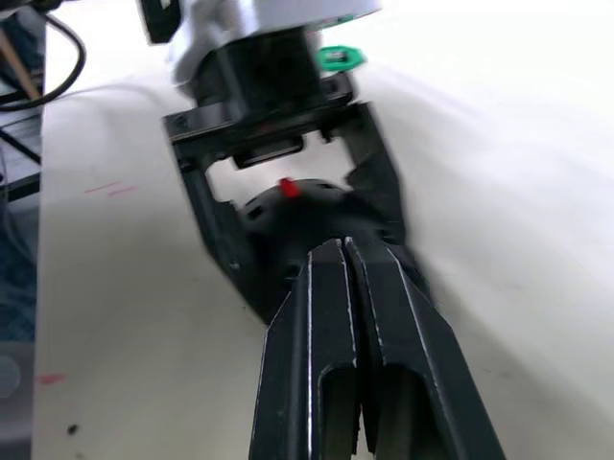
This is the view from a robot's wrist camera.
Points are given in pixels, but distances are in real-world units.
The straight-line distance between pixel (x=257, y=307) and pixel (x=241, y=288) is 9mm.
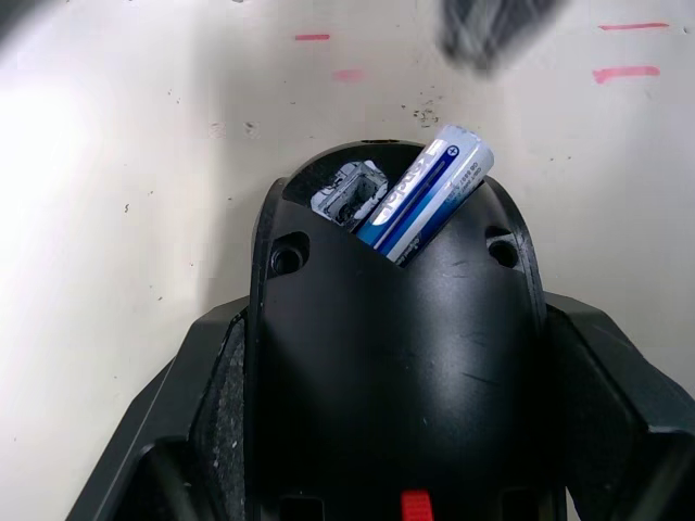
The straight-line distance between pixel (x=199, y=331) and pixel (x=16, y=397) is 62mm.
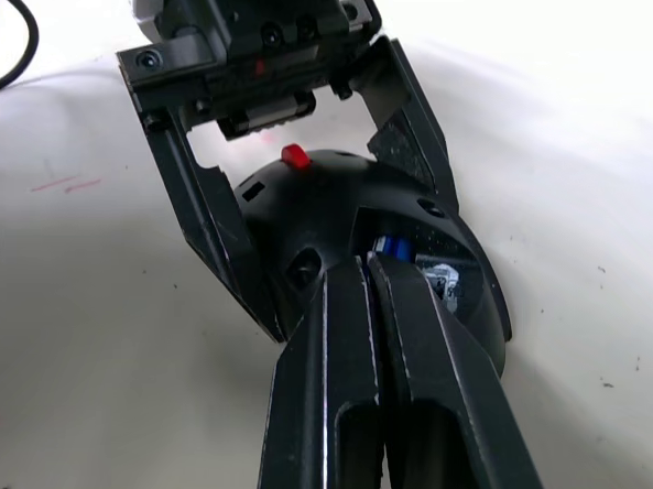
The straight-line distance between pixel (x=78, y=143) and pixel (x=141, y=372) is 156mm.
